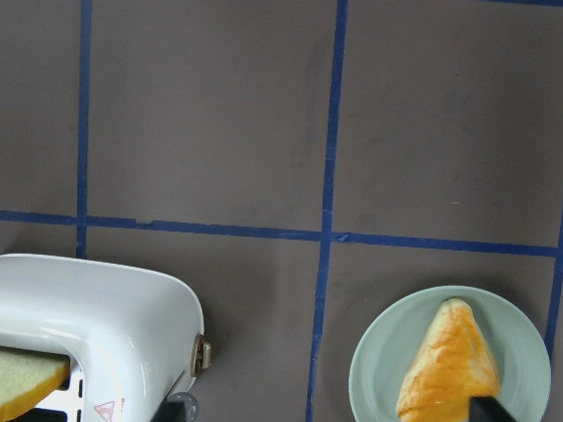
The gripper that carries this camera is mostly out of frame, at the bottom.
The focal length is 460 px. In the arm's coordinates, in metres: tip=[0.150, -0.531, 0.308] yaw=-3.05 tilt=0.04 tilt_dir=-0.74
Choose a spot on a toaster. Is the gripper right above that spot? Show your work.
Toaster: pixel (125, 323)
Spot straight below the gripper: (311, 278)
Error right in the picture ≈ -0.134 m
Error up in the picture ≈ -0.009 m
Picture right, in the arm's axes = (cos(yaw), sin(yaw)) = (cos(-3.05), sin(-3.05)) = (-0.996, -0.091)
Picture up, in the arm's axes = (-sin(yaw), cos(yaw)) = (0.091, -0.996)
Move = error right × picture right + error up × picture up = -0.134 × (-0.996, -0.091) + (-0.009) × (0.091, -0.996) = (0.133, 0.021) m
New position = tip + move = (0.150, -0.531) + (0.133, 0.021) = (0.283, -0.510) m
Distance to move = √(0.133² + 0.021²) = 0.135 m
Lined up (within 0.02 m)? 0.135 ≥ 0.02, so no
